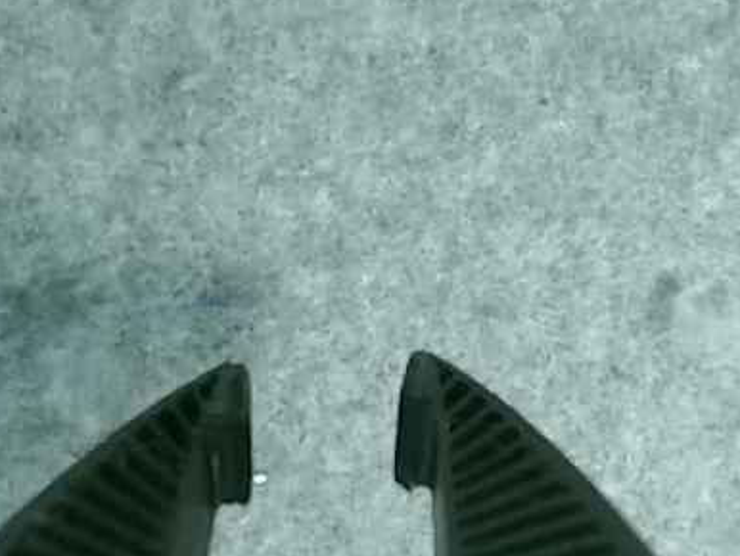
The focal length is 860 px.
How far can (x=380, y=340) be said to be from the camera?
0.521 ft

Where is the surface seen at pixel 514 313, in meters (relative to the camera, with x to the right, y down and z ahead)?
(0.027, 0.006, 0.163)

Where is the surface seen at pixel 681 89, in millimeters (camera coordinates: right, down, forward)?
(58, -35, 161)

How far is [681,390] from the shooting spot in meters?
0.17

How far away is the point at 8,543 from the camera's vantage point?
87 millimetres

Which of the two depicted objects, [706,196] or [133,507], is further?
[706,196]

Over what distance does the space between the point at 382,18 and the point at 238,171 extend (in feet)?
0.12

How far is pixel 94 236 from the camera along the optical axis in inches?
5.80

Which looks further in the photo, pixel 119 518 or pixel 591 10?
pixel 591 10

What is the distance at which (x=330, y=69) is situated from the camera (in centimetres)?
15.0

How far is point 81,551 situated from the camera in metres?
0.09

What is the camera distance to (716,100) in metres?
0.16

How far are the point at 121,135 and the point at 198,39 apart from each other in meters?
0.02

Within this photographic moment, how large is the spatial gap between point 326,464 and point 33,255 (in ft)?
0.21

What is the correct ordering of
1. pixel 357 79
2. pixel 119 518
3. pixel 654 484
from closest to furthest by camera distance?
pixel 119 518
pixel 357 79
pixel 654 484

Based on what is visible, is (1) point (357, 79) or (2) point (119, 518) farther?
(1) point (357, 79)

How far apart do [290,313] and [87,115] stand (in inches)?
1.94

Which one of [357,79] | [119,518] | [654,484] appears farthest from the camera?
[654,484]

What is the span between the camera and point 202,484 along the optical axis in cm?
10.9

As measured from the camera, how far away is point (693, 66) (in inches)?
6.35

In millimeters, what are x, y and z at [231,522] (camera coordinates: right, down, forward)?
(-25, 44, 159)

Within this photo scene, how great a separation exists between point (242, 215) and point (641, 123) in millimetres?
75
